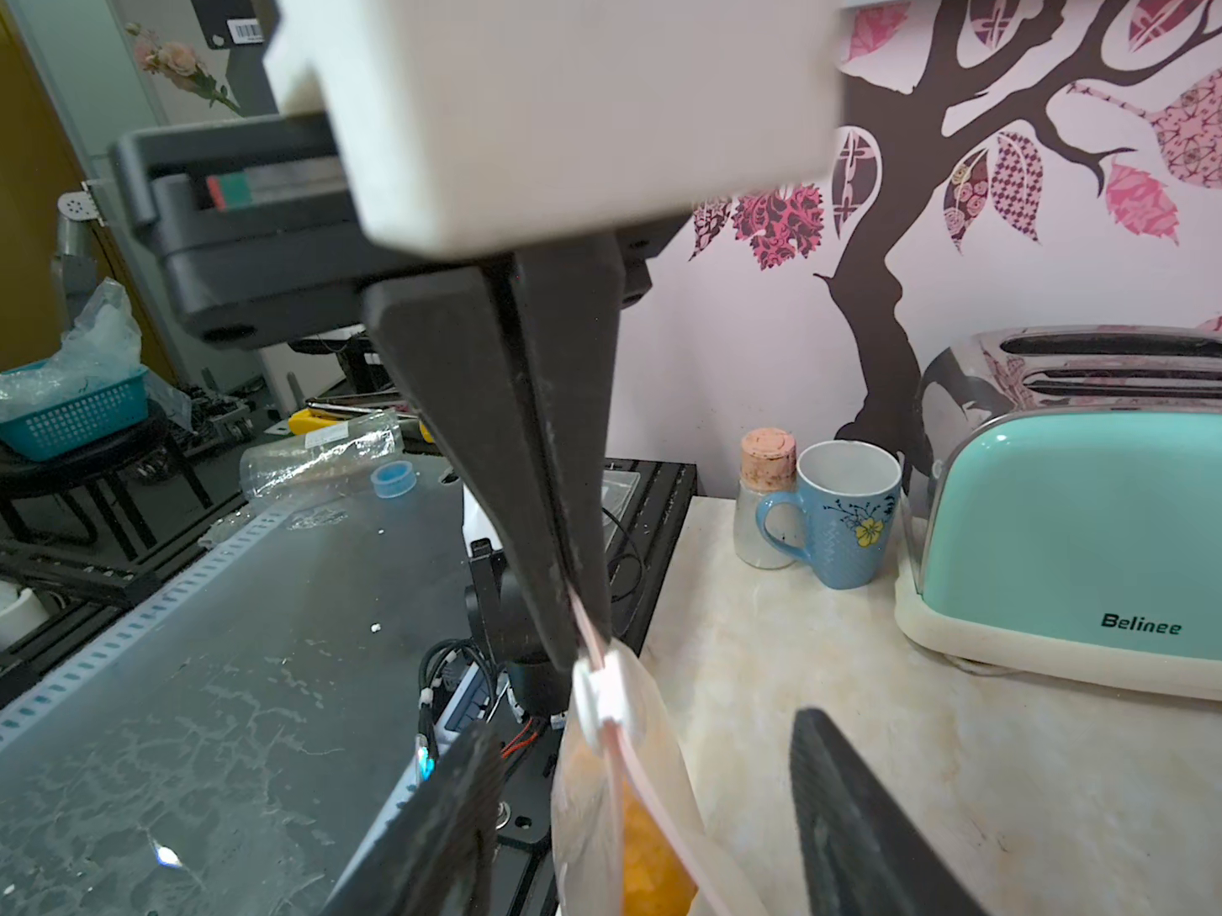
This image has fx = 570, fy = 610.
### To crop away whatever lies beyond the toaster at 1171,542, on the side opposite the blue ceramic mug at 838,516, which edge of the image would you trim, right or left?
right

### To reach the toaster at 1171,542 from the image centre, should the gripper move towards or away from the image's right edge?
towards

### Bucketing x into two bins where bin 0 is the right half, which does the blue ceramic mug at 838,516 fall in, column 1 or column 0?
column 0

